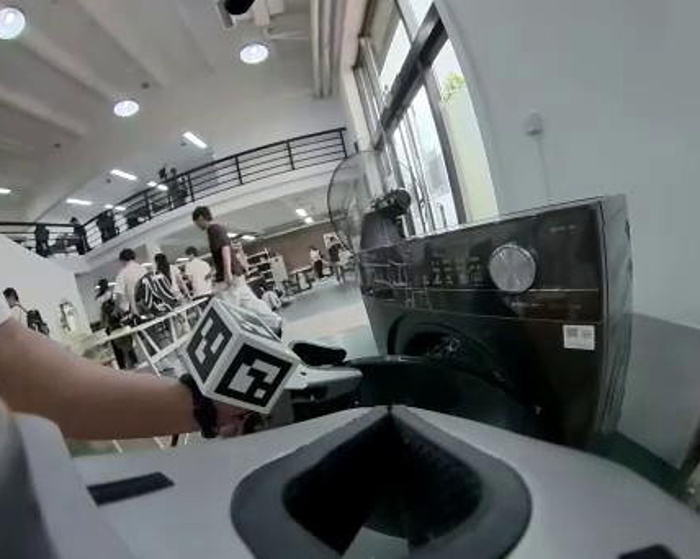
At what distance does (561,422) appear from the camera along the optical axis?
25.9 cm

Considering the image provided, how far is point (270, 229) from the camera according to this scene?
7.28 m

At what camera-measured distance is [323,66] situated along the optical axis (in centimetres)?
428.7

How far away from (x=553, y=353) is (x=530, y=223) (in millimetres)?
180

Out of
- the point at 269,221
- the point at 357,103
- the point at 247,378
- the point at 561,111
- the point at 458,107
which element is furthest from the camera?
the point at 269,221

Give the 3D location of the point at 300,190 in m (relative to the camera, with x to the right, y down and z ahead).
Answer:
(-1.178, -2.044, 5.577)

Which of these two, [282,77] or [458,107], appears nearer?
[458,107]

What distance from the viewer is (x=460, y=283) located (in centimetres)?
36.9

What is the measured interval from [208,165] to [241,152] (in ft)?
2.73

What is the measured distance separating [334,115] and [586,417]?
6.59m

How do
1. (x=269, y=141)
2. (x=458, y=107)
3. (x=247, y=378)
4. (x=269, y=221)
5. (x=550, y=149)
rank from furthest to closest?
(x=269, y=221) > (x=269, y=141) > (x=458, y=107) > (x=550, y=149) > (x=247, y=378)

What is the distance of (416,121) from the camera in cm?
257.9

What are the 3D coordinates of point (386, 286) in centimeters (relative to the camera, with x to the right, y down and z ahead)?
(8.7, 1.7, 58.1)

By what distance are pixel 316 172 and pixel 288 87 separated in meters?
2.22

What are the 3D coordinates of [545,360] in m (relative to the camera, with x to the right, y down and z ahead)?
(0.267, 0.114, 0.269)

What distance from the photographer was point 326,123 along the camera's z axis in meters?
5.35

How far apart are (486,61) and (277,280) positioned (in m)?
6.54

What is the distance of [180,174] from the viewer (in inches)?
206.45

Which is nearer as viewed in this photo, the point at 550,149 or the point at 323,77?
the point at 550,149

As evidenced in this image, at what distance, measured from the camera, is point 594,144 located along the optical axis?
1.883 feet

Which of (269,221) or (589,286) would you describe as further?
(269,221)

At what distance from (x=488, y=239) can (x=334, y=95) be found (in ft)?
21.57

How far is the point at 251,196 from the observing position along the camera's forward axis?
5461 mm
